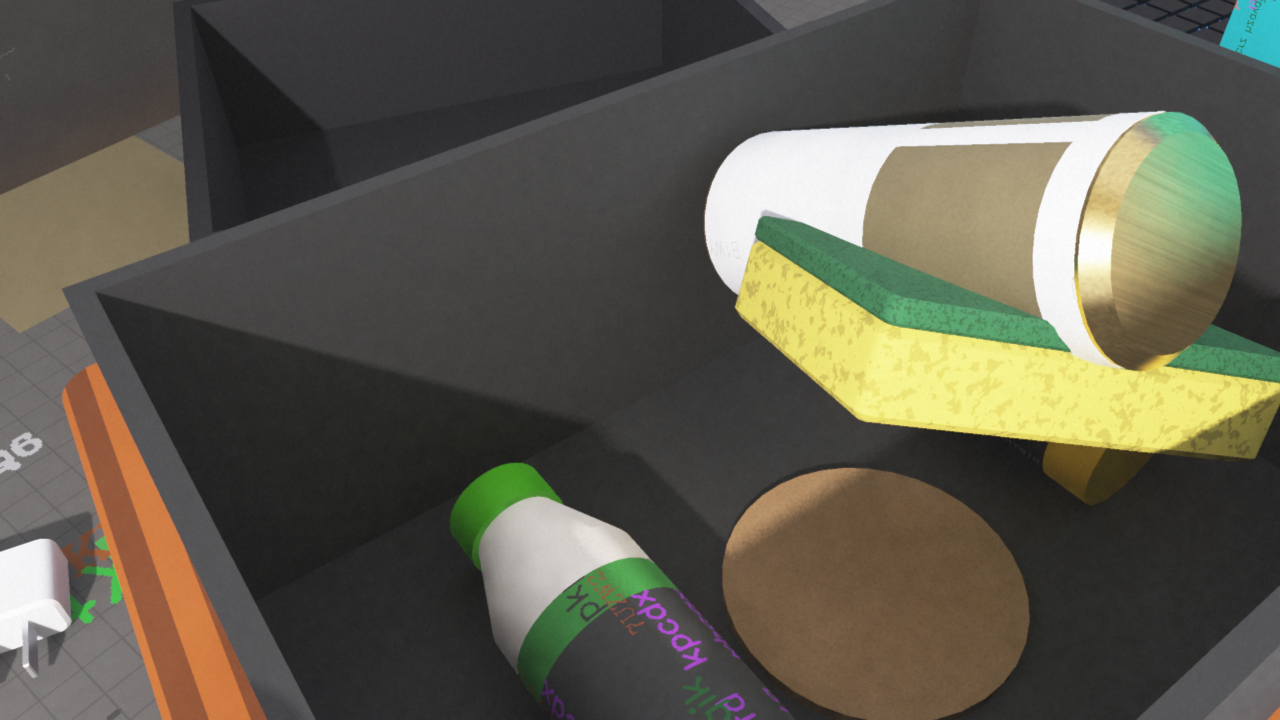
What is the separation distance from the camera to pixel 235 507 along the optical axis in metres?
0.27

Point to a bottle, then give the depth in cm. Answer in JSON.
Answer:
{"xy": [594, 613], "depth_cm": 23.7}

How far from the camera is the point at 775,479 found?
0.32 meters

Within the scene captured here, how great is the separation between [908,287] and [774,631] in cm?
11.8

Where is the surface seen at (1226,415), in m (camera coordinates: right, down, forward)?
(0.133, 0.013, 0.227)

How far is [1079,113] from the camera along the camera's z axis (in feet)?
1.08

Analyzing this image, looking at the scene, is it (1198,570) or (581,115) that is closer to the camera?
(581,115)

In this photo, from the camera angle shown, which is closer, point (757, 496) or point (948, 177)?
point (948, 177)

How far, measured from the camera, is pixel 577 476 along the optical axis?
12.86 inches

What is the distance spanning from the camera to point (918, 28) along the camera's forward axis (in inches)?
13.05

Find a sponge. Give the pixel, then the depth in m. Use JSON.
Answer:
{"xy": [989, 358], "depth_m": 0.203}

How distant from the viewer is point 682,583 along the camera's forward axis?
0.969 ft

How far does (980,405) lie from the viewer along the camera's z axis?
0.677 feet

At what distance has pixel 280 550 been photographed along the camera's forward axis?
28.8cm

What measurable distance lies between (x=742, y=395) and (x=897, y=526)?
0.246 feet

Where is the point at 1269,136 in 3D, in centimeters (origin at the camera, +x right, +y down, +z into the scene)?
(17.9, -6.4, 28.4)

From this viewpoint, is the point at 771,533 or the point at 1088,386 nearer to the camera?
the point at 1088,386

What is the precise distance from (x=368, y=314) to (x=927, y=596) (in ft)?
0.57

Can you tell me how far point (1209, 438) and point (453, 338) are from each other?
19.3 centimetres
